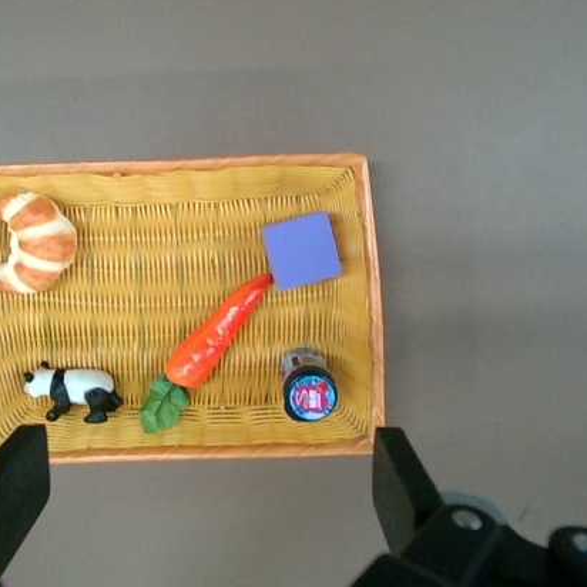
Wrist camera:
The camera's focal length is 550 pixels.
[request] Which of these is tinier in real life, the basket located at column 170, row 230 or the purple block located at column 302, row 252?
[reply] The purple block
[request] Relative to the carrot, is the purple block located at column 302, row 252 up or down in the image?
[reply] Up
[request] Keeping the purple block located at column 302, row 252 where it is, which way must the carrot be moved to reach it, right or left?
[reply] Right
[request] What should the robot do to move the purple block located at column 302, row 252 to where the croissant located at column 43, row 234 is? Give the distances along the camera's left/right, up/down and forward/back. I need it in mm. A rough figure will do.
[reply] Left: 243 mm, up: 17 mm, forward: 14 mm
